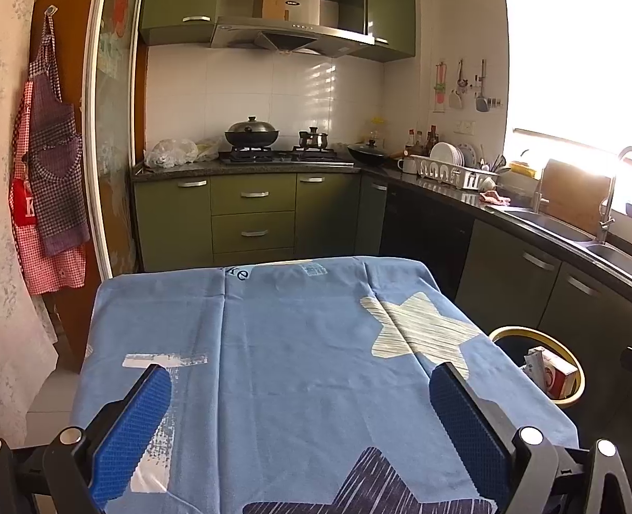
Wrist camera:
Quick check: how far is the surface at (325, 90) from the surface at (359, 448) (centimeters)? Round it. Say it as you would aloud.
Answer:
Two hundred twenty-six centimetres
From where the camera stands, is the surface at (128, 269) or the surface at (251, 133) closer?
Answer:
The surface at (128, 269)
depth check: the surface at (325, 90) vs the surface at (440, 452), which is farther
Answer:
The surface at (325, 90)
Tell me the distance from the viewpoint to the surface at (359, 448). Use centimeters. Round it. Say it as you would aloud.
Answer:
Twenty-seven centimetres
